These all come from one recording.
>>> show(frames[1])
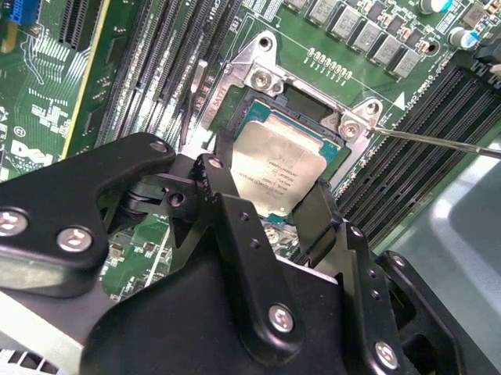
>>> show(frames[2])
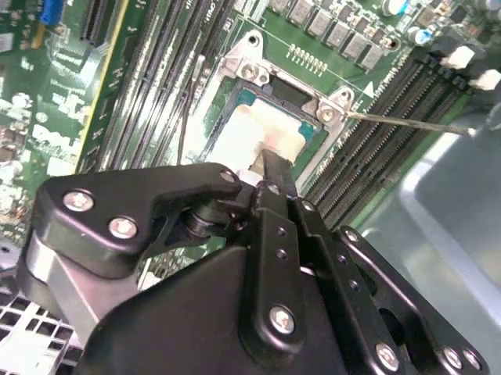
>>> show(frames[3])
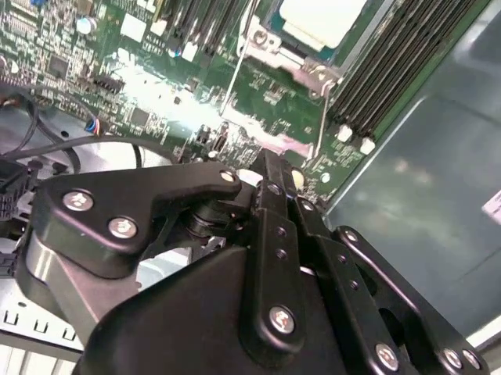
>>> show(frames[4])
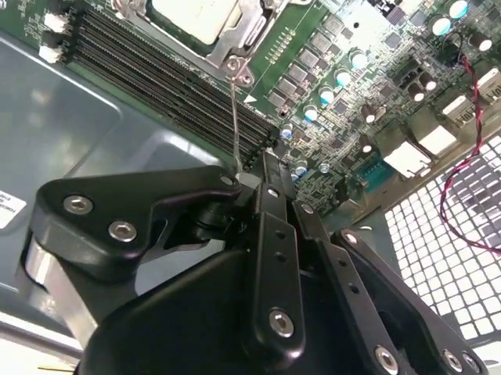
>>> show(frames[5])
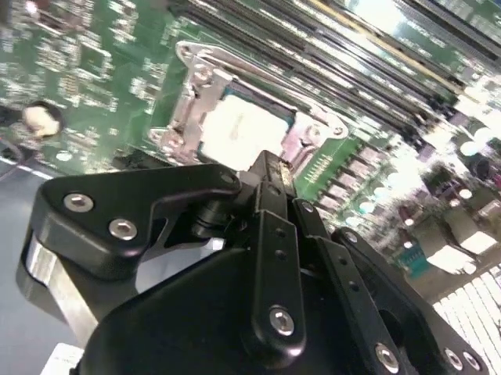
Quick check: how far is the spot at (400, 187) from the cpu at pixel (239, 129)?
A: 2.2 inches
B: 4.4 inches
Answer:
B
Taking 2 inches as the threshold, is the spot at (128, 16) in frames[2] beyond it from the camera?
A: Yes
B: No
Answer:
A
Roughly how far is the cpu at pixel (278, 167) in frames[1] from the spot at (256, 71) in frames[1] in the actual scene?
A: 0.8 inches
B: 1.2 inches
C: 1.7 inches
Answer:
C
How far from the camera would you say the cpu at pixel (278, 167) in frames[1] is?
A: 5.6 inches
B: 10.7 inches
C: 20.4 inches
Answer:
A
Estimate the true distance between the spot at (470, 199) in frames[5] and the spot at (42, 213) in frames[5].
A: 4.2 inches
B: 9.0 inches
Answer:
B
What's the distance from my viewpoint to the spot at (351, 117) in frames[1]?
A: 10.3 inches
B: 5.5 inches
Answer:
B
